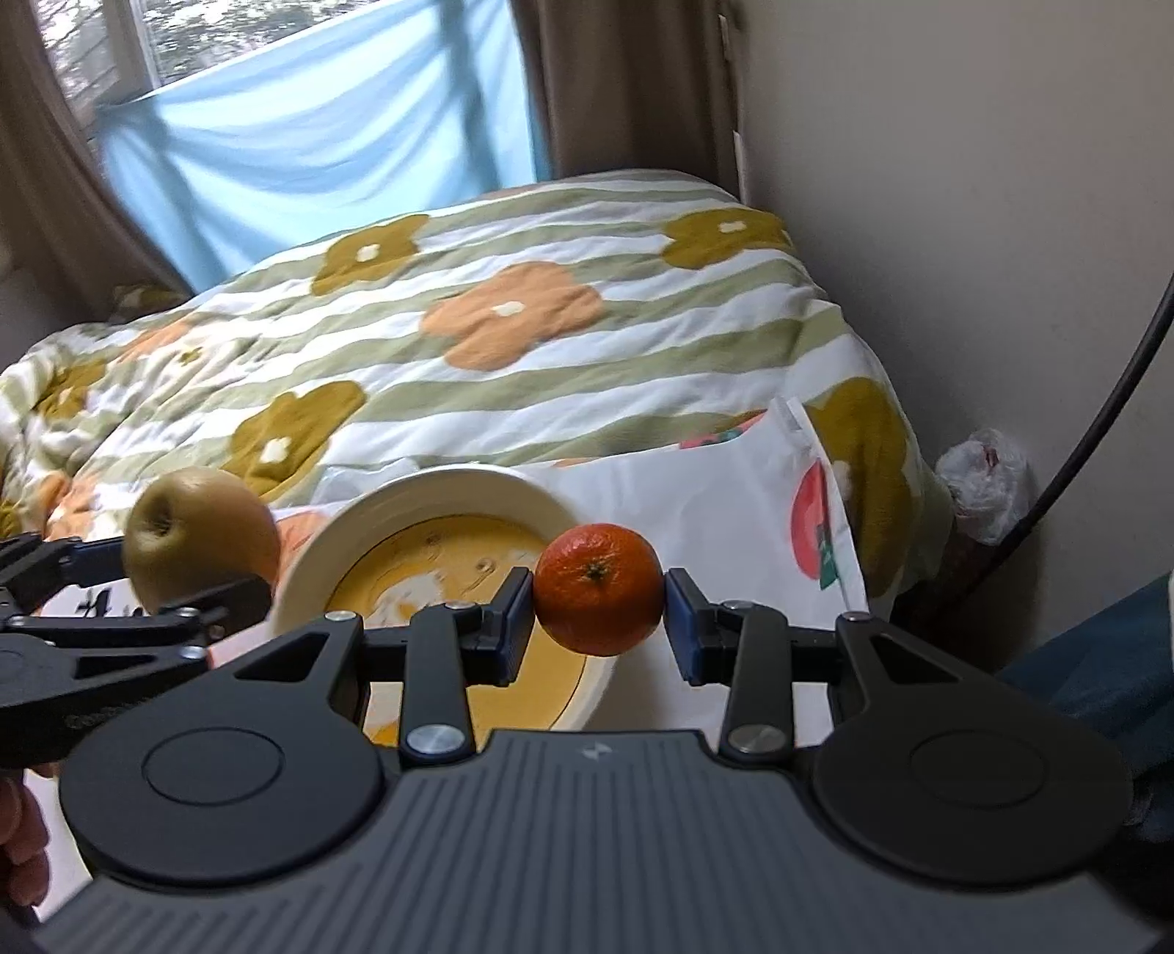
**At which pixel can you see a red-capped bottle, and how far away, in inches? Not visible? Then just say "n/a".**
n/a

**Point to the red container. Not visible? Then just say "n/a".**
n/a

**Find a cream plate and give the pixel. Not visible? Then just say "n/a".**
(470, 481)

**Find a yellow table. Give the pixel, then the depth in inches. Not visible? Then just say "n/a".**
n/a

